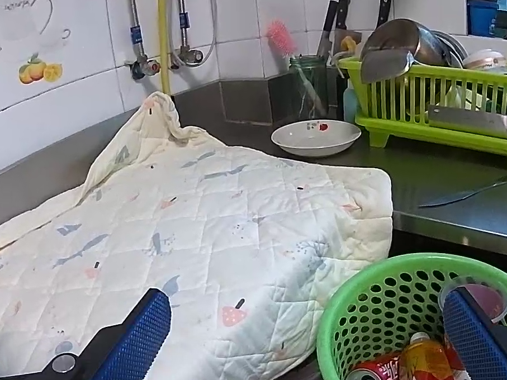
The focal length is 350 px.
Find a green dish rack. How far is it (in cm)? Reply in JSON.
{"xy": [451, 100], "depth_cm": 57.2}
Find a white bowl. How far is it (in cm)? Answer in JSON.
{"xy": [317, 136], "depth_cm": 75.2}
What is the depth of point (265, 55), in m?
0.844
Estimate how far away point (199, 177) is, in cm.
60.8
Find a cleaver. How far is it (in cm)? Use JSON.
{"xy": [501, 125], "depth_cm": 51.8}
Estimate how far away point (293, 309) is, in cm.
38.9
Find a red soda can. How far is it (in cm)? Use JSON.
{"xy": [370, 379], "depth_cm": 38.1}
